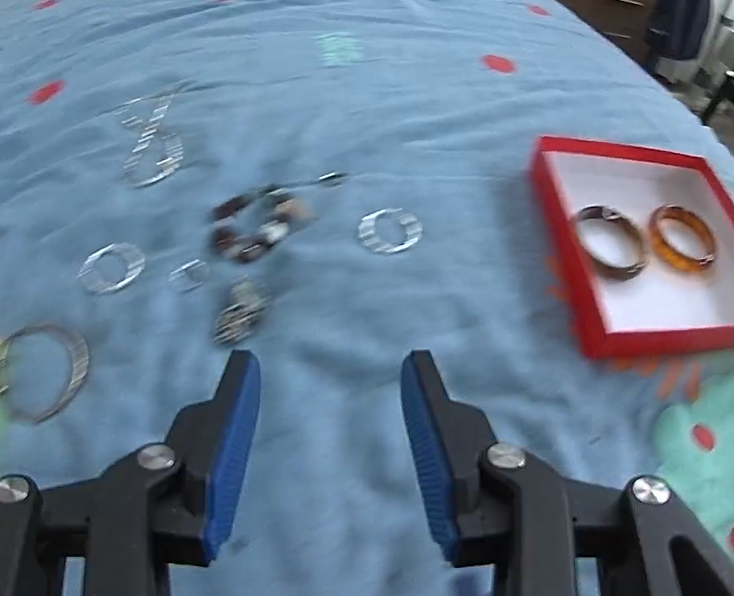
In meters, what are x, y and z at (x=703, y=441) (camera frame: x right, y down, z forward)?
(0.235, 0.108, 0.277)

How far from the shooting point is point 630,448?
0.919ft

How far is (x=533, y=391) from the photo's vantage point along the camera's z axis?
0.966ft

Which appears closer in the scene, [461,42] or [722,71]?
[461,42]

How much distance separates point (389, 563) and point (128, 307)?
227 millimetres

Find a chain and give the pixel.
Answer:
(154,144)

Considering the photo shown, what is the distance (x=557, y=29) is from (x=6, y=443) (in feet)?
2.87

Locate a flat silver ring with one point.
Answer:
[389,230]

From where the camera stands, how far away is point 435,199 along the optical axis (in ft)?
1.26

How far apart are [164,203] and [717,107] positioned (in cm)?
133.2

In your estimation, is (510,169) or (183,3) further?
(183,3)

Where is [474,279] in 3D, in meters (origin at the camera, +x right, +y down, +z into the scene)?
(0.075, -0.012, 0.338)

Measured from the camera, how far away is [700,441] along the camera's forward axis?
0.909ft

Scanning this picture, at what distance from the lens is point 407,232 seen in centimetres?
35.9

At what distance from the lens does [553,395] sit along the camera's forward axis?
29.4 cm

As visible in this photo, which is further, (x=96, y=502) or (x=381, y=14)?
(x=381, y=14)

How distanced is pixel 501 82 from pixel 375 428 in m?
0.43

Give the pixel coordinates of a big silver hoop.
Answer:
(41,373)

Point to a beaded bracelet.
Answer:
(258, 224)

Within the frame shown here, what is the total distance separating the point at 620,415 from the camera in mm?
293

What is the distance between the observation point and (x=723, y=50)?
138.8 cm
